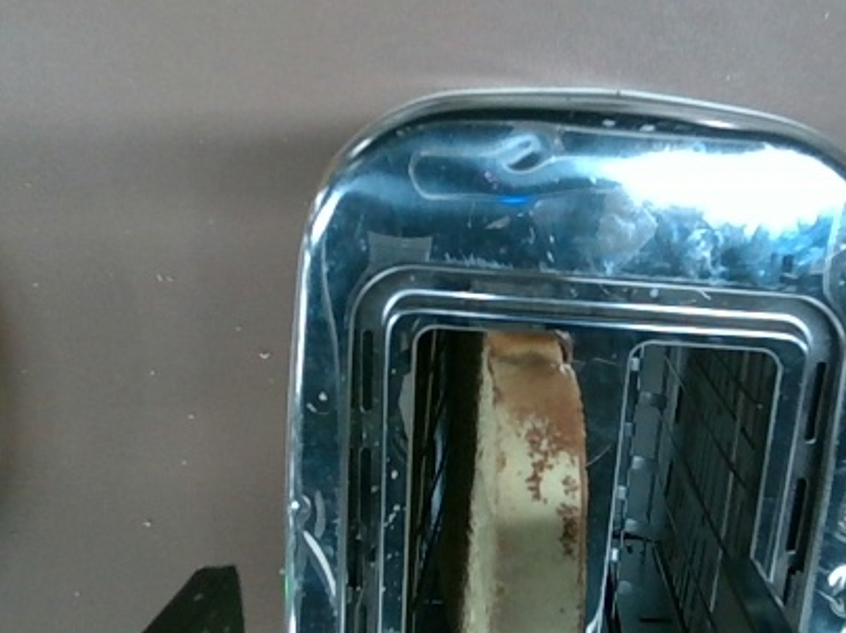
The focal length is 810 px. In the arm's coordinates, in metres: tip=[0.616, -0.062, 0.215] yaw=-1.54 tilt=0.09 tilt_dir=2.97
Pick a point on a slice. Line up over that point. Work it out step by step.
Slice: at (521, 588)
Spot straight below the gripper: (481, 571)
Gap right in the picture ≈ 0.008 m
Gap up in the picture ≈ -0.002 m
Picture right, in the arm's axes = (cos(yaw), sin(yaw)) = (cos(-1.54), sin(-1.54)) = (0.031, -1.000)
Picture up, in the arm's axes = (-sin(yaw), cos(yaw)) = (1.000, 0.031)
Move = gap right × picture right + gap up × picture up = 0.008 × (0.031, -1.000) + (-0.002) × (1.000, 0.031) = (-0.002, -0.008) m
Target = tip + move = (0.616, -0.062) + (-0.002, -0.008) = (0.614, -0.070) m
Distance to move = √((-0.002)² + (-0.008)²) = 0.008 m
Lined up to begin with (within 0.02 m)? 0.008 < 0.02, so yes
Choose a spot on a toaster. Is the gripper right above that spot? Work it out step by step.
Toaster: at (707, 255)
Spot straight below the gripper: (481, 571)
Gap right in the picture ≈ 0.051 m
Gap up in the picture ≈ 0.060 m
Picture right, in the arm's axes = (cos(yaw), sin(yaw)) = (cos(-1.54), sin(-1.54)) = (0.031, -1.000)
Picture up, in the arm's axes = (-sin(yaw), cos(yaw)) = (1.000, 0.031)
Move = gap right × picture right + gap up × picture up = 0.051 × (0.031, -1.000) + 0.060 × (1.000, 0.031) = (0.062, -0.049) m
Target = tip + move = (0.616, -0.062) + (0.062, -0.049) = (0.678, -0.111) m
Distance to move = √(0.062² + (-0.049)²) = 0.079 m
Lined up (within 0.02 m)? 0.079 ≥ 0.02, so no
